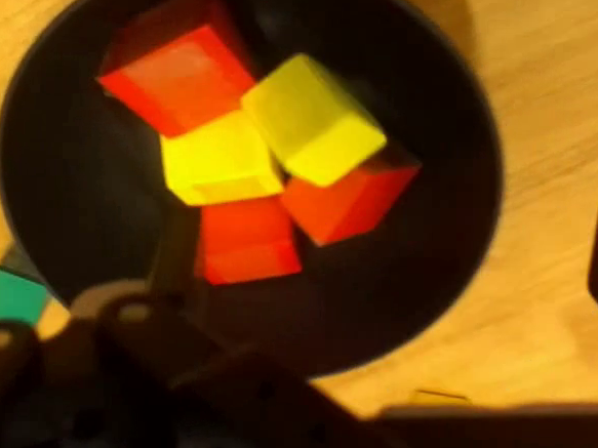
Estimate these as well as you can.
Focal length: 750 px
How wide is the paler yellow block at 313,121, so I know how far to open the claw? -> 3.4 cm
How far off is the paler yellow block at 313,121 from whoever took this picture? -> 25.5 cm
